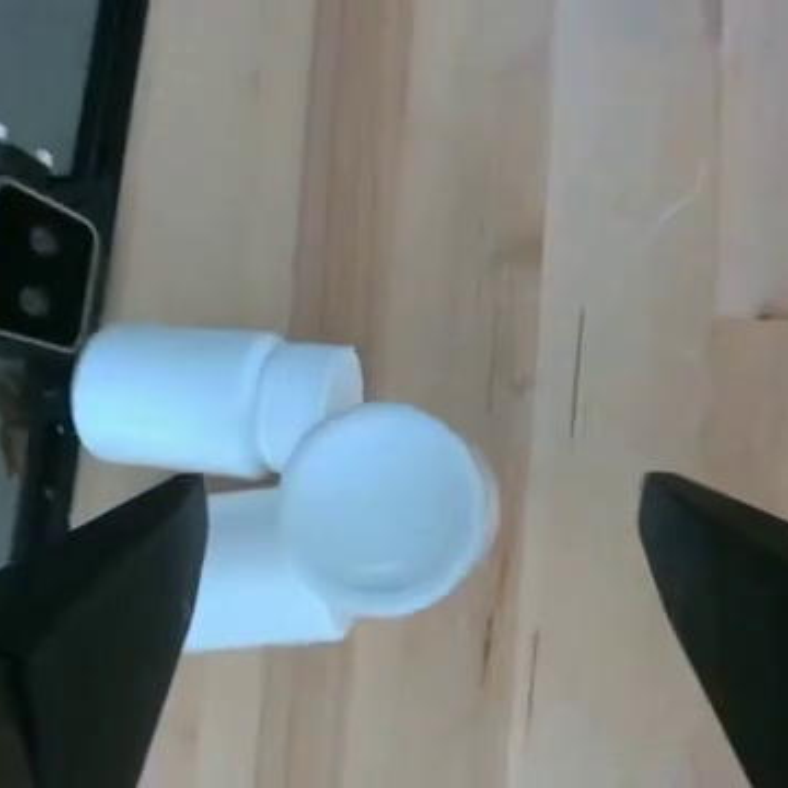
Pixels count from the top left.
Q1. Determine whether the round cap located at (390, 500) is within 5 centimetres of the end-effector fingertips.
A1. Yes

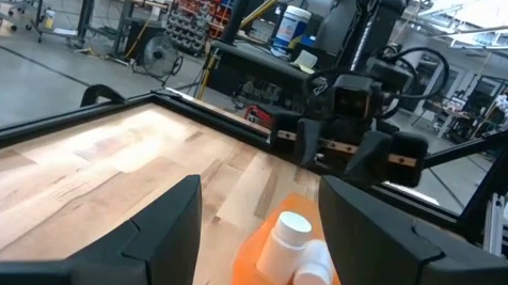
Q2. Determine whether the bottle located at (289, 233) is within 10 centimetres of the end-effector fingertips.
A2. No

